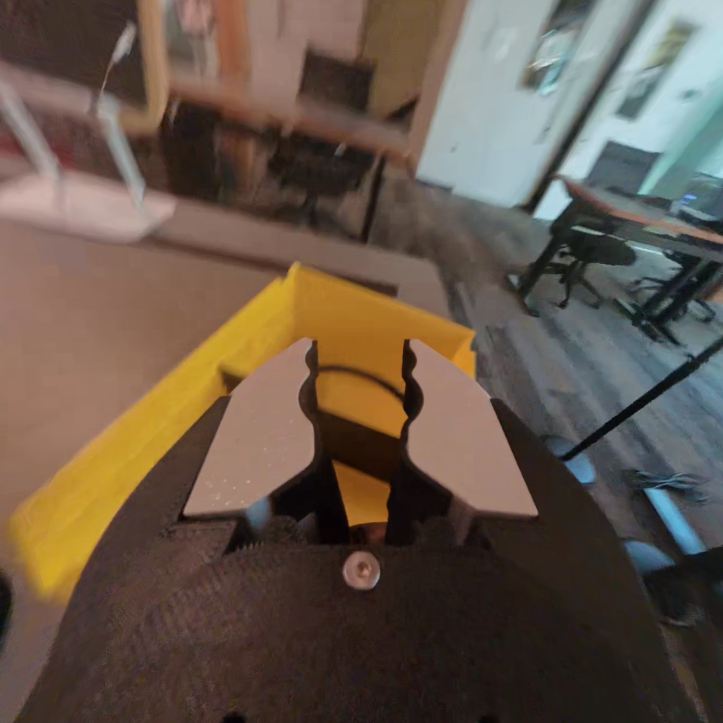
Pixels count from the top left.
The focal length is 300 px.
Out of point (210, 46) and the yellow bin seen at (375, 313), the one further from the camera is point (210, 46).
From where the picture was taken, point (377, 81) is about 468cm away.
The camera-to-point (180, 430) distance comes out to 22cm.
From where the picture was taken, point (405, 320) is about 33cm away.
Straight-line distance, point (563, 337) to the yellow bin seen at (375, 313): 219cm.
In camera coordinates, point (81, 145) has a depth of 252cm.
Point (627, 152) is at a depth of 213cm.
